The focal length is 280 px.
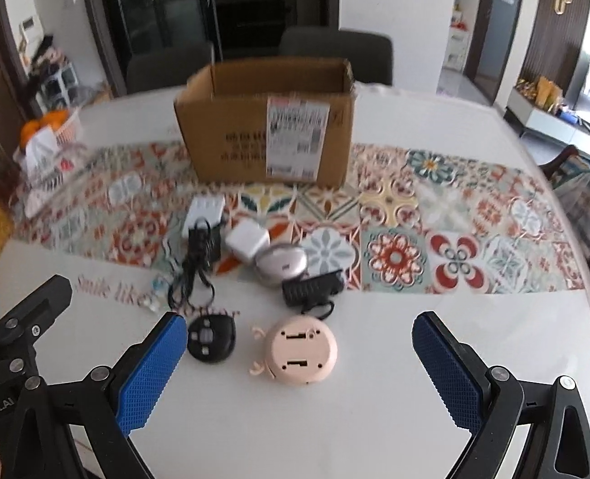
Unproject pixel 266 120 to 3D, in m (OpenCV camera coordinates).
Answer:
(-0.037, -0.152, 0.333)

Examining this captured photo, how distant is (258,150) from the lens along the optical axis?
0.38 meters

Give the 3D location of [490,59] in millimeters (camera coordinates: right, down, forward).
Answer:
(2532, -2338, 2378)

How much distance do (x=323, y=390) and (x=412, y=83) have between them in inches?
66.28

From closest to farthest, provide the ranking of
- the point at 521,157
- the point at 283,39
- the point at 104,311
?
1. the point at 104,311
2. the point at 521,157
3. the point at 283,39

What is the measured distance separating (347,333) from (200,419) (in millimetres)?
189

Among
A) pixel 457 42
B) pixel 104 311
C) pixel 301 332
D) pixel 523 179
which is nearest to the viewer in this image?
pixel 301 332

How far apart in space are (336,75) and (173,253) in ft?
1.25

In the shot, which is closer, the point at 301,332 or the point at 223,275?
the point at 301,332

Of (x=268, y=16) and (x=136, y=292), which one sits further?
(x=268, y=16)

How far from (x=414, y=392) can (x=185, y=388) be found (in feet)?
0.82

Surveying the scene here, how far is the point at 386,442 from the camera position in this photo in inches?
8.68

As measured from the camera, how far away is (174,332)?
10.1cm

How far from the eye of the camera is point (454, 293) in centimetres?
31.2

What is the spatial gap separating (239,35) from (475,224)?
366.4 cm

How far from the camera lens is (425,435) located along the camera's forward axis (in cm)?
21.8

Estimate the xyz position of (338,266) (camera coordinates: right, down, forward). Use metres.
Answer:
(0.054, 0.034, 0.345)

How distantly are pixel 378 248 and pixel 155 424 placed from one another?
0.35 metres

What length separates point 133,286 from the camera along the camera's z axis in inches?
13.21

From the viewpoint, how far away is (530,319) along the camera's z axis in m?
0.28

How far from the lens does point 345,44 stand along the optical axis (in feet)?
2.38

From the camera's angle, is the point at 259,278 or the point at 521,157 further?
the point at 521,157

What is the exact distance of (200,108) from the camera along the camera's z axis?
0.32 metres
